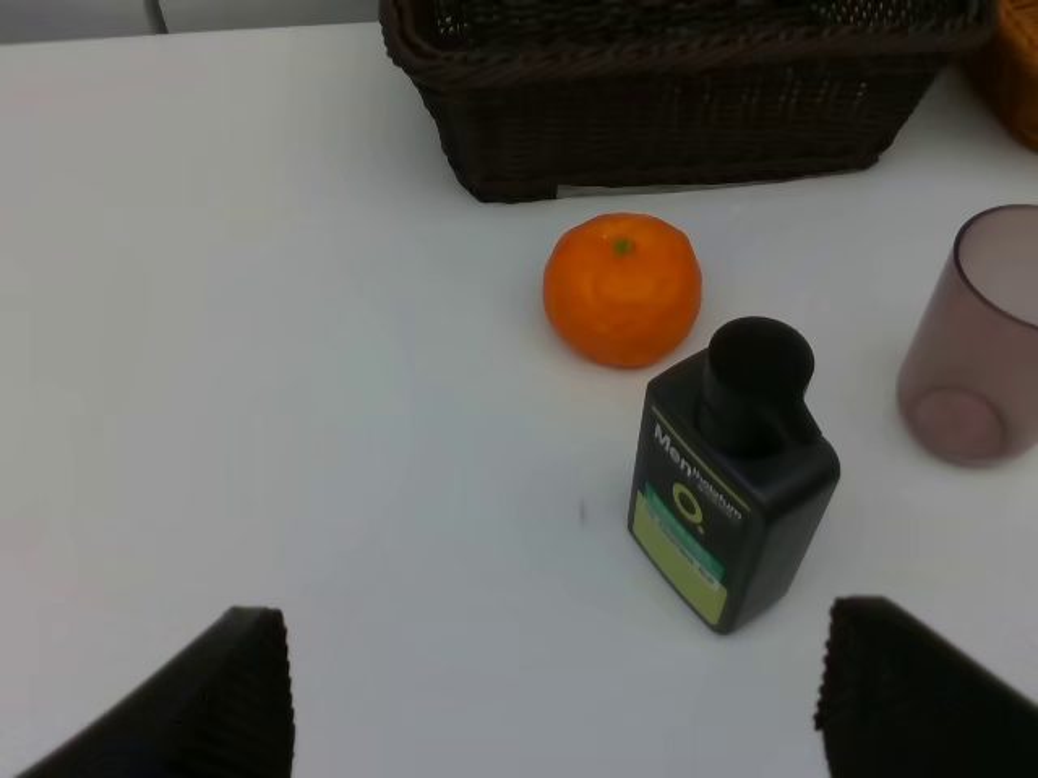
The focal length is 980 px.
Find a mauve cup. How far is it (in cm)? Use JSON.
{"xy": [973, 339], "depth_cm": 37.5}
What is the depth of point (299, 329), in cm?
48.0
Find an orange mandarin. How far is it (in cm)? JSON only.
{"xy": [620, 290], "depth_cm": 43.6}
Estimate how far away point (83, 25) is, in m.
0.661
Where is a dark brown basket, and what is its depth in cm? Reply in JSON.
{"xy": [681, 98], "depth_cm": 48.4}
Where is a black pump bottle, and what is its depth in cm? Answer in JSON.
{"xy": [730, 470], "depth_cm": 31.7}
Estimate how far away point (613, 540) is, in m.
0.412
